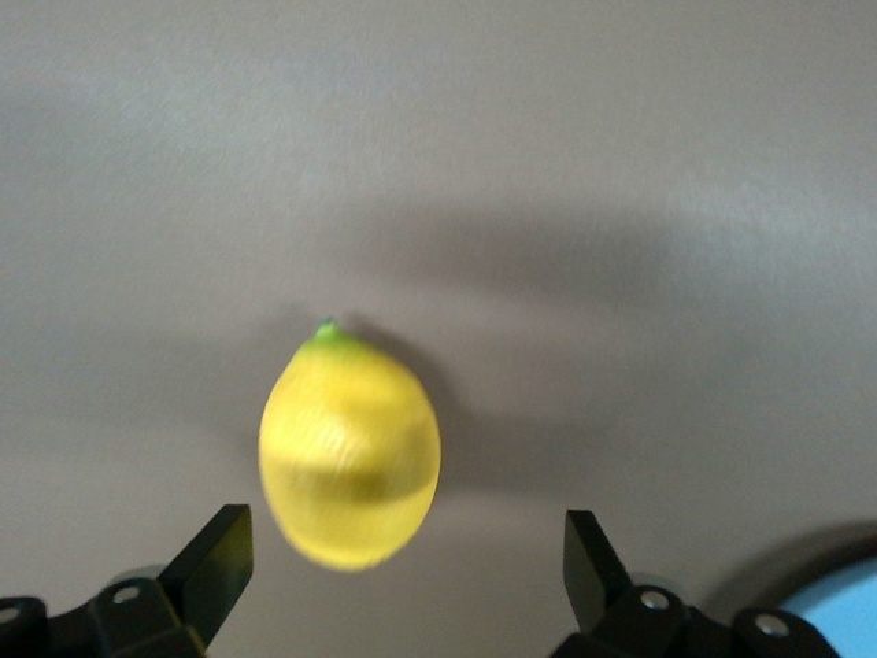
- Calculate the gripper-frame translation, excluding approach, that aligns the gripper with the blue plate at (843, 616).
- right 0.202 meters and down 0.080 meters
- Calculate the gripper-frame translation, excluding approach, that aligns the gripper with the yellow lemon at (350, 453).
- left 0.020 meters and up 0.023 meters
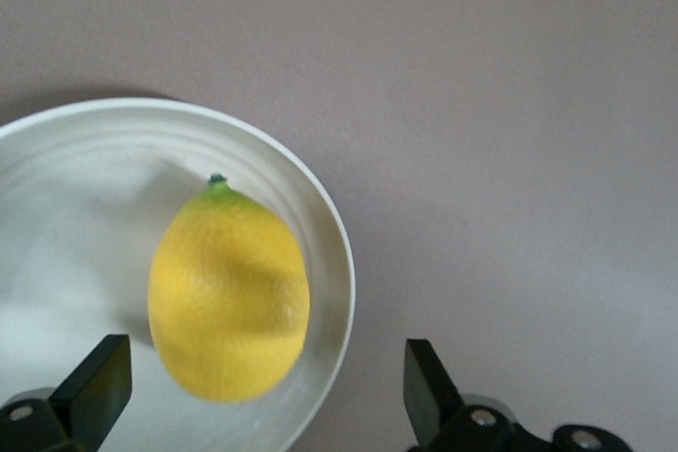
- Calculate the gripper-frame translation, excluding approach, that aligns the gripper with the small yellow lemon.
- left 0.013 meters and up 0.026 meters
